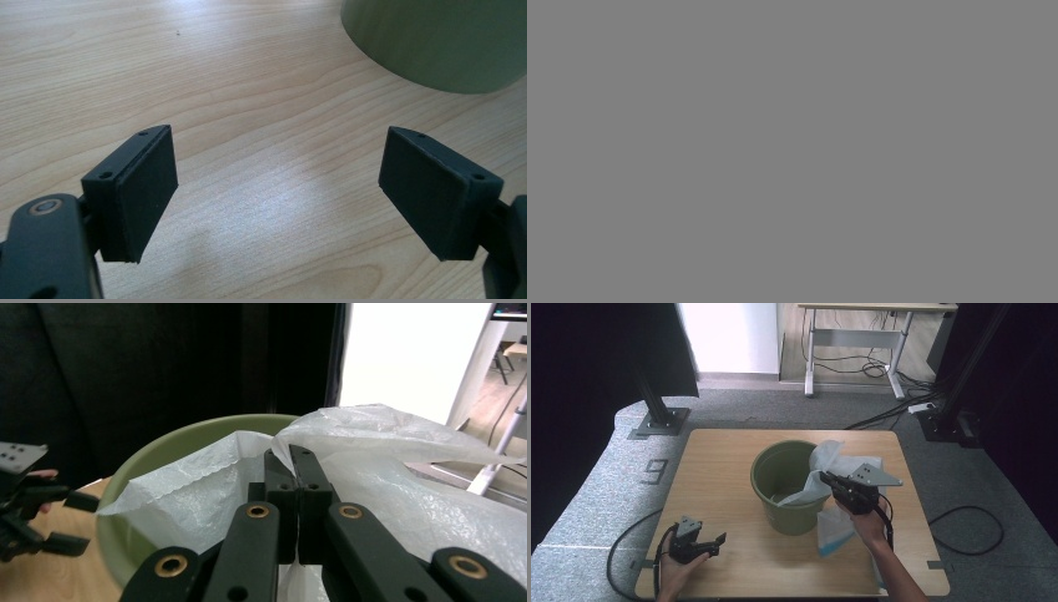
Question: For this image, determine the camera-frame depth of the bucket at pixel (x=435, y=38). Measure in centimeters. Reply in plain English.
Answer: 17.5 cm or so.

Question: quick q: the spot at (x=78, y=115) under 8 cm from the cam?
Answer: No.

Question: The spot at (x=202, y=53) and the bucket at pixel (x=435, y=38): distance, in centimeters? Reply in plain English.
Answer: About 16.3 cm apart.

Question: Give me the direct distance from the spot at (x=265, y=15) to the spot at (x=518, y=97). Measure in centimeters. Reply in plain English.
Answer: Estimated: 21.5 cm.

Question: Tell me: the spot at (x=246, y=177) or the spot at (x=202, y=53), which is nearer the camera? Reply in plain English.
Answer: The spot at (x=246, y=177) is closer.

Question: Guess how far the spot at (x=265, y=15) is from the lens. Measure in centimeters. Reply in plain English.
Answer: 23.9 cm, roughly.

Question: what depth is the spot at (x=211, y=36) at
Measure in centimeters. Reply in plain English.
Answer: 21.7 cm, roughly.

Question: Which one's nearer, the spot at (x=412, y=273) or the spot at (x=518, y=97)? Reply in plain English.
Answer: The spot at (x=412, y=273), by the look of it.

